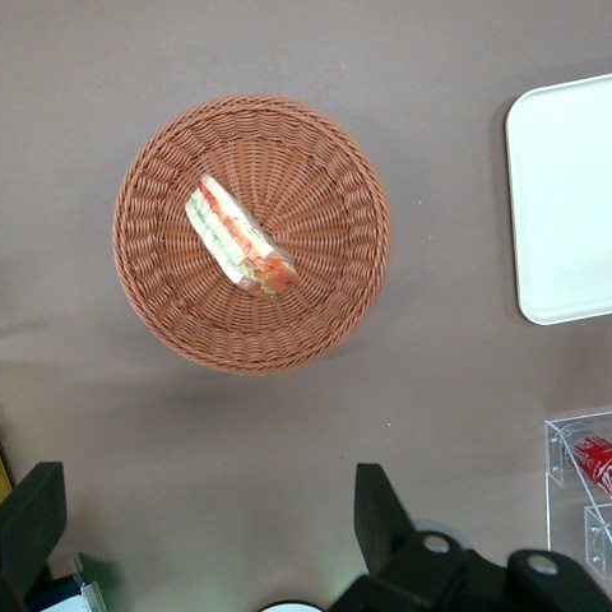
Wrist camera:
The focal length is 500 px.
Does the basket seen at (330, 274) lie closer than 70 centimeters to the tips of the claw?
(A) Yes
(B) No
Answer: A
